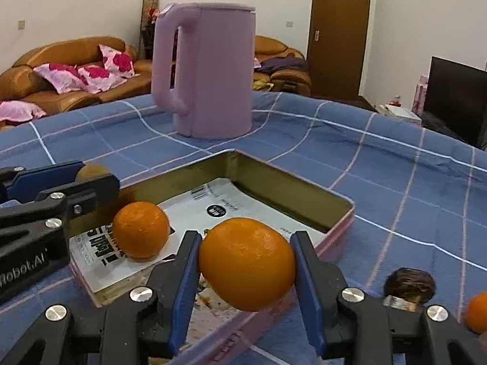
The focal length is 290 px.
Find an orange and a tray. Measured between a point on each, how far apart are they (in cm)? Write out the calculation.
Orange: at (246, 261), depth ≈ 10.0 cm
Tray: at (310, 204), depth ≈ 26.0 cm
Gap across the image ≈ 6.0 cm
Depth gap = 26.0 - 10.0 = 16.0 cm
Straight-line distance = sqrt(gap across the image^2 + depth gap^2) = sqrt(6.0^2 + 16.0^2) = 17.1 cm
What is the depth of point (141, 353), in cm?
5.7
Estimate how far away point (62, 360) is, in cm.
4.8
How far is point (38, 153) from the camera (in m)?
0.336
